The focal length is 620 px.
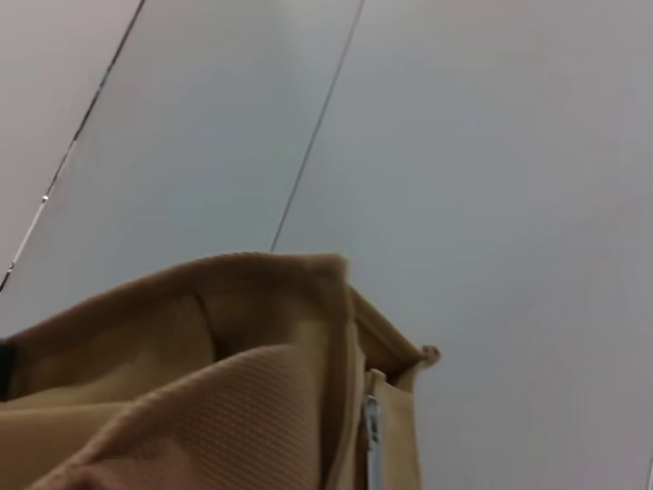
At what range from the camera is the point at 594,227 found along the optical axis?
0.55 metres

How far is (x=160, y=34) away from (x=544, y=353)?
28.51 inches

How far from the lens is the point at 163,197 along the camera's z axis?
800 mm

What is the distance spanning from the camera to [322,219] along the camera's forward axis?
68.0 cm

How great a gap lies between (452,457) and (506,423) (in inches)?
2.14

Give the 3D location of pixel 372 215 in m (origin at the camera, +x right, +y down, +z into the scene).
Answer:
(0.042, -0.032, 0.654)

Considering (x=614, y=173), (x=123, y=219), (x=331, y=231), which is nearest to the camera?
(x=614, y=173)

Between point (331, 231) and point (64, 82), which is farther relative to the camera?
point (64, 82)

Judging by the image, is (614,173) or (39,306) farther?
(39,306)

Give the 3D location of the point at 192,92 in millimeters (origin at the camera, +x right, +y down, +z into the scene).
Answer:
(-194, -212, 854)

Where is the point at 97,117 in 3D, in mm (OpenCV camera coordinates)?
(-349, -190, 922)

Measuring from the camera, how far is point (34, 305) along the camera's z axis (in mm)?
831

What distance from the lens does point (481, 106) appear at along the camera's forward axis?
0.65 meters

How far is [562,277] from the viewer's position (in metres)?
0.54

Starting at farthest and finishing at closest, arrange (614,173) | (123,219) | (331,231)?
(123,219)
(331,231)
(614,173)

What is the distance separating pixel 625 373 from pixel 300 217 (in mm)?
361

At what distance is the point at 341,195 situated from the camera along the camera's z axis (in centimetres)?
68.2

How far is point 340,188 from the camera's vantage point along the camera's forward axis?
68.6cm

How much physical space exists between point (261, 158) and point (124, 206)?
8.25 inches

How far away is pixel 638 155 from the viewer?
55.7cm

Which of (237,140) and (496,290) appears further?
(237,140)

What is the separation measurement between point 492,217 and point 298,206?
221 millimetres

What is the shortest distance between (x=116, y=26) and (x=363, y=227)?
573mm
